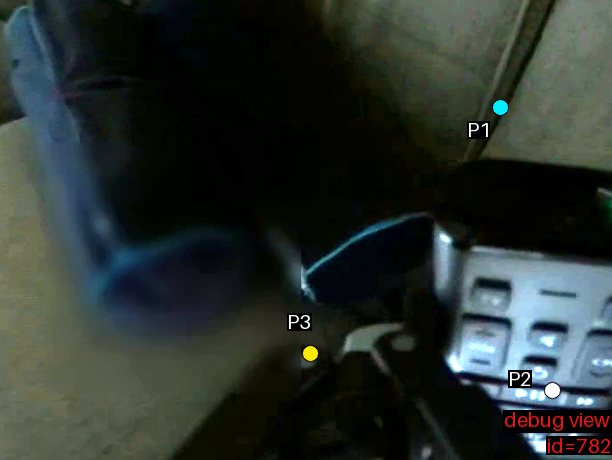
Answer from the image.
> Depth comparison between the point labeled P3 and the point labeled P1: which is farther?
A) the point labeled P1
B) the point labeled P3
A)
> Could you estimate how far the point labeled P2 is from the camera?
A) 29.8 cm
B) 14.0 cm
B)
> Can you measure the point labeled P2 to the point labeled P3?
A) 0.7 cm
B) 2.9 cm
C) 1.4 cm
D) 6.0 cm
D)
